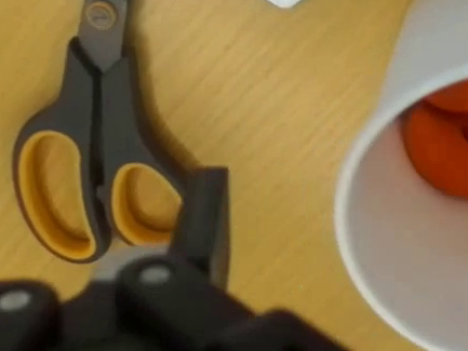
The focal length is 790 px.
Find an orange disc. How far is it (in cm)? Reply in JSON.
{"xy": [460, 144], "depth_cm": 25.5}
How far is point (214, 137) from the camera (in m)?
0.309
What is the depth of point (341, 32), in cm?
28.1
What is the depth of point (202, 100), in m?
0.302
